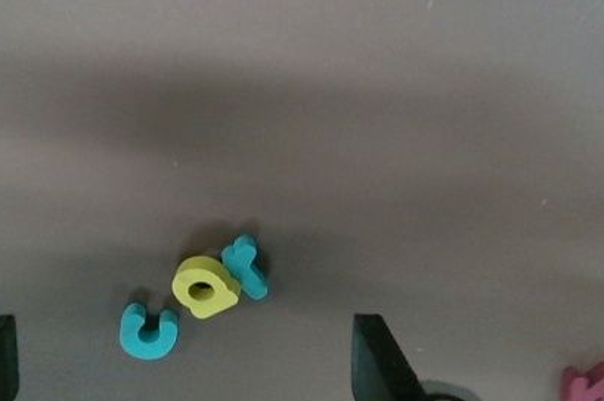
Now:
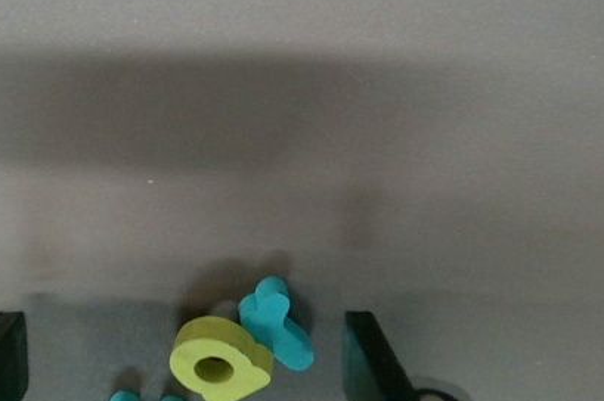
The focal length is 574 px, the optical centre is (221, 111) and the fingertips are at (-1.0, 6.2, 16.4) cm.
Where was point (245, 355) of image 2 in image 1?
[223, 282]
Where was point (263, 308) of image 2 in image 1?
[238, 254]
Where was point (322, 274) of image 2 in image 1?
[281, 237]
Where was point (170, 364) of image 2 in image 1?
[172, 285]
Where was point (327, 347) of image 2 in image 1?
[277, 286]
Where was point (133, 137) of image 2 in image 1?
[162, 131]
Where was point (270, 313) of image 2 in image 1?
[243, 258]
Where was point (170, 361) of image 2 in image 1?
[172, 283]
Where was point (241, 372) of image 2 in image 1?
[219, 293]
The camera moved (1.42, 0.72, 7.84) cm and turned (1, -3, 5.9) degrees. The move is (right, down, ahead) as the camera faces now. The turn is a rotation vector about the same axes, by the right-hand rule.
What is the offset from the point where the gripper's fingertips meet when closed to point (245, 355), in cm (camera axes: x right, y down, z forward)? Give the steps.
Match in image 1: (223, 282)
Lens distortion: small
Without the rotation = (223, 282) rotated by (-1, 3, -5.9) degrees = (271, 291)
Shift in y = 291 − 355 = -64 px
Pixels from centre = 291 − 111 = 180 px
Depth = (focal length × move down − pixels from centre × move ahead) / shift = (574 × 0.72 − 180 × 7.84) / (-64) = (413.28 − 1411.2) / (-64) = -997.92 / (-64) = 15.6 cm
Right of the camera = (x − centre x) × depth / focal length = (245 − 221) × 15.6 / 574 = 0.7 cm
Down from the camera = (y − centre y) × depth / focal length = (355 − 111) × 15.6 / 574 = 6.6 cm
From the fingertips = (right, down, depth) − fingertips = (0.7, 6.6, 15.6) − (-1.0, 6.2, 16.4) = (1.7, 0.4, -0.8) cm
If I closed now, would that point be between the fingertips? yes
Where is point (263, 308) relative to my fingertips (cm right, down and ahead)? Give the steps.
Match in image 1: (238, 254)
Lens distortion: small
Without the rotation = (238, 254) rotated by (-1, 3, -5.9) degrees = (284, 261)
Shift in y = 261 − 308 = -47 px
Pixels from centre = 261 − 111 = 150 px
Depth = (focal length × move down − pixels from centre × move ahead) / shift = (574 × 0.72 − 150 × 7.84) / (-47) = (413.28 − 1176) / (-47) = -762.72 / (-47) = 16.2 cm
Right of the camera = (x − centre x) × depth / focal length = (263 − 221) × 16.2 / 574 = 1.2 cm
Down from the camera = (y − centre y) × depth / focal length = (308 − 111) × 16.2 / 574 = 5.6 cm
From the fingertips = (right, down, depth) − fingertips = (1.2, 5.6, 16.2) − (-1.0, 6.2, 16.4) = (2.2, -0.6, -0.2) cm
If I closed now, would that point be between the fingertips? maybe
